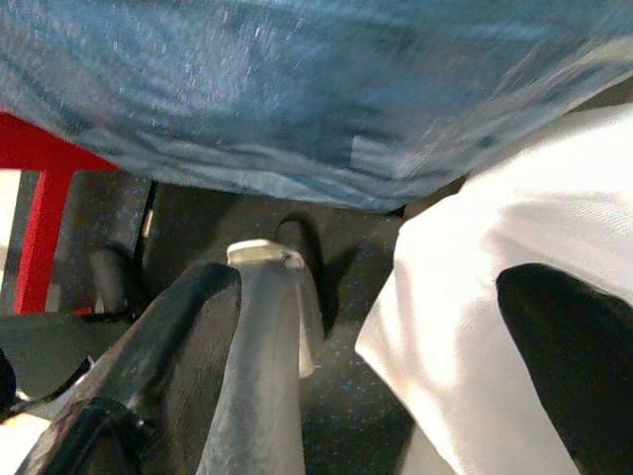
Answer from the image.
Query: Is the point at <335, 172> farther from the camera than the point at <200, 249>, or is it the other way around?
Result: the point at <200, 249>
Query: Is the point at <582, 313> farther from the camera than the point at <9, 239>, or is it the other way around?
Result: the point at <9, 239>
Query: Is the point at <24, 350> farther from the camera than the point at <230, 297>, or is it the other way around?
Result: the point at <24, 350>
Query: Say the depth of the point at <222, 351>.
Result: 8.7 centimeters
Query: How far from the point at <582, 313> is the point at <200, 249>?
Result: 57.5 centimeters
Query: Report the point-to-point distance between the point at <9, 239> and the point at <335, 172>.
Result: 59.3 centimeters
